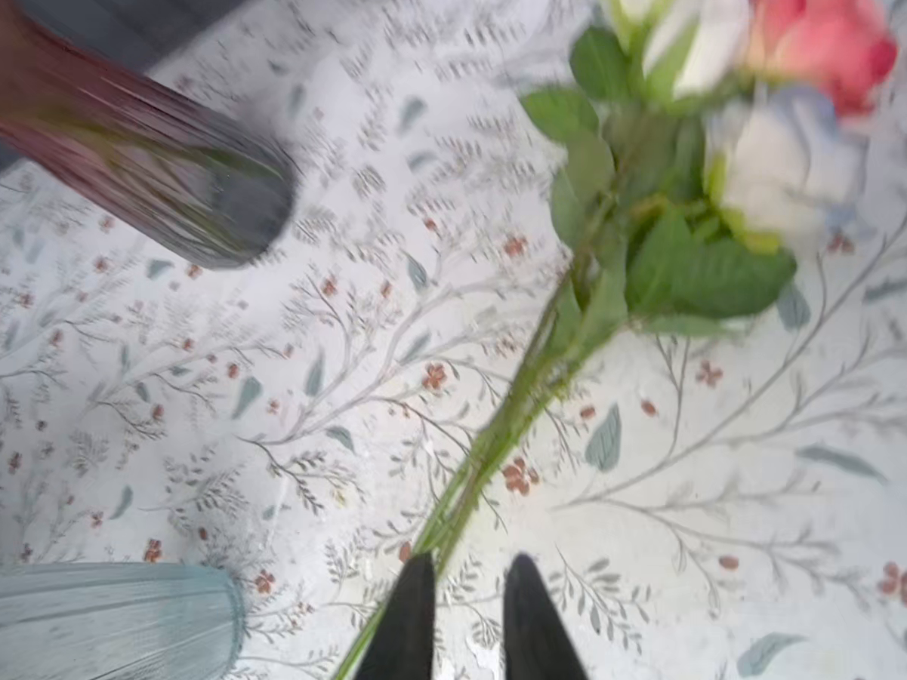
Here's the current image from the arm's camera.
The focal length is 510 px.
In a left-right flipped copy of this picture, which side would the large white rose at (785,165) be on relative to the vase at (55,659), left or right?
left
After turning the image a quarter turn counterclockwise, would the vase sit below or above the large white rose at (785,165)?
below
